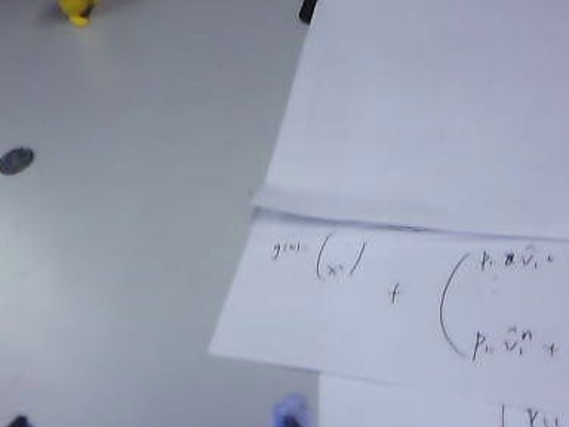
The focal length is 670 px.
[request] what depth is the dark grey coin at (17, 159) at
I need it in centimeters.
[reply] Maybe 32.9 centimeters.
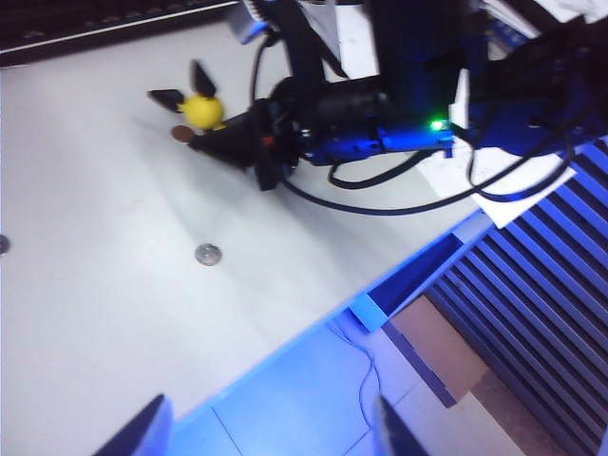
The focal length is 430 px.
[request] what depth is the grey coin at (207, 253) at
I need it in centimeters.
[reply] Maybe 31.5 centimeters.
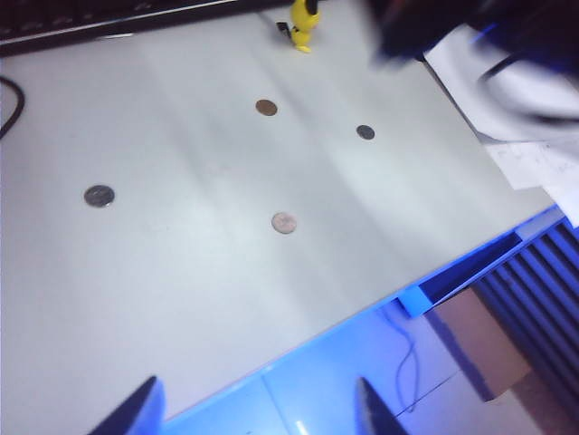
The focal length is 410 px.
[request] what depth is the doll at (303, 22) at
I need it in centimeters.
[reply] Maybe 42.0 centimeters.
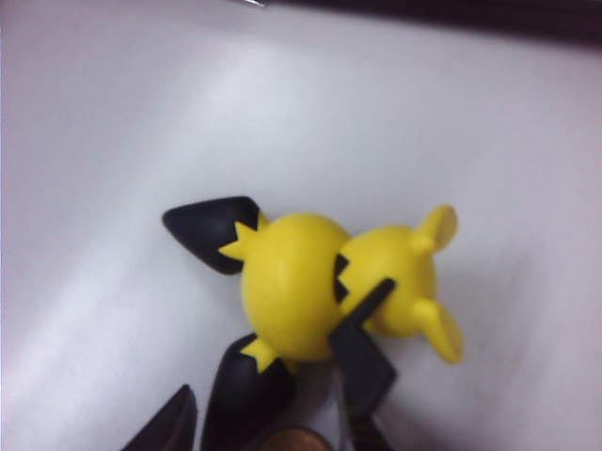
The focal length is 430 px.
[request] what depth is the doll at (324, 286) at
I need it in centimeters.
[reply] Maybe 8.8 centimeters.
